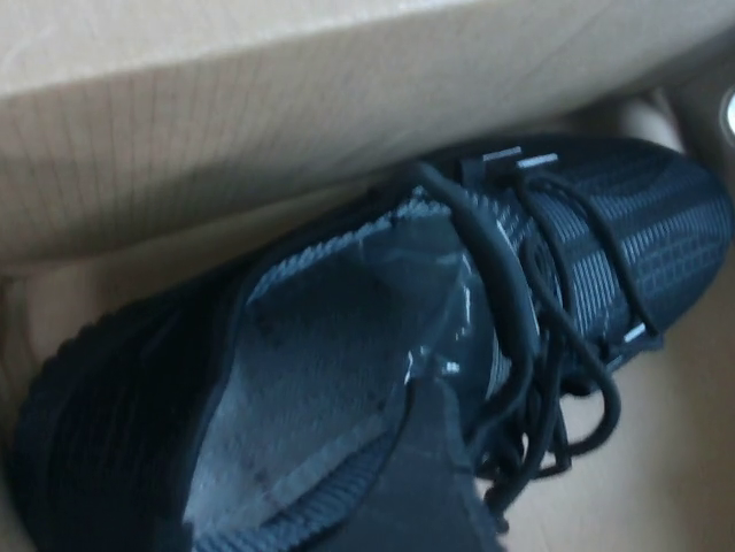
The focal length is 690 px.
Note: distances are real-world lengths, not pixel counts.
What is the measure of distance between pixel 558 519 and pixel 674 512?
0.055 m

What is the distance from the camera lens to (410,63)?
0.553ft

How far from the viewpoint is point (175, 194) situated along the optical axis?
0.665ft

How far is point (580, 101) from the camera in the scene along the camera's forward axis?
283 millimetres

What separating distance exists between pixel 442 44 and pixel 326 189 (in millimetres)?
109

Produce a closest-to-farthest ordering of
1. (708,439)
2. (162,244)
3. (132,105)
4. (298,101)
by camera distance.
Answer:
1. (132,105)
2. (298,101)
3. (162,244)
4. (708,439)

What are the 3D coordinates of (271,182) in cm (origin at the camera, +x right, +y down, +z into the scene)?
(-3.0, -3.6, 22.8)

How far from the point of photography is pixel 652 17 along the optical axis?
20.7cm

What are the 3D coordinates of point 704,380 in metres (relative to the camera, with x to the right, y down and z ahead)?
(0.149, 0.039, 0.306)

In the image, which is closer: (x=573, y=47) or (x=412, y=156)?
(x=573, y=47)

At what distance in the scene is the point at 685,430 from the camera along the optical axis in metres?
0.300

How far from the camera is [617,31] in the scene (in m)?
0.206

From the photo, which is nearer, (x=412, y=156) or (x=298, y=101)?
(x=298, y=101)

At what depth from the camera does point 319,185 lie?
258mm

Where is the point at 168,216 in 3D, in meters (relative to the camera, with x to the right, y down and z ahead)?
(-0.062, -0.024, 0.223)

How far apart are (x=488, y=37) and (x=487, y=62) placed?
0.019m

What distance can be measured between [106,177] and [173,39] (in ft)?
0.169

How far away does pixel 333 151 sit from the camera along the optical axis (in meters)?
0.219

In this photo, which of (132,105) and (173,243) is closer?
(132,105)

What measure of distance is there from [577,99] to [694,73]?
6.4 cm

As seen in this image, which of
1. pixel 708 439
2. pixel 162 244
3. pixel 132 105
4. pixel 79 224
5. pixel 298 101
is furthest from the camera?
pixel 708 439

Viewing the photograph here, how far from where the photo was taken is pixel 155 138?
6.18 inches

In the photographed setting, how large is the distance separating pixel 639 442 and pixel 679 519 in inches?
1.43
